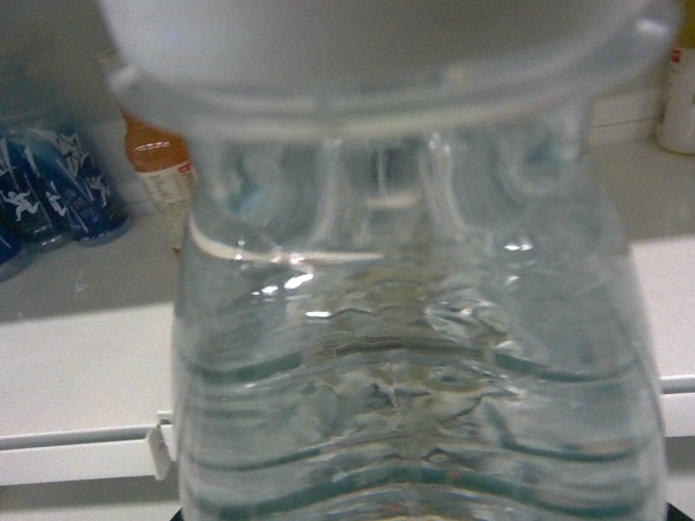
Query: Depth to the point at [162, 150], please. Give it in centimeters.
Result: 40.1 cm
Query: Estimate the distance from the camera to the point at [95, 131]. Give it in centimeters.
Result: 53.5 cm
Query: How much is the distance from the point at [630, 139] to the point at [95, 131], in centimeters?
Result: 60.5 cm
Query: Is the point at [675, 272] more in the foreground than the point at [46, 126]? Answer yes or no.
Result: yes
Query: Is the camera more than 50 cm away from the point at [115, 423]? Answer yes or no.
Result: no
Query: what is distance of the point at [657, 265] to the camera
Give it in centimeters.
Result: 33.0 cm
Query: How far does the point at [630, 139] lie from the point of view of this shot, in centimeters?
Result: 51.2 cm
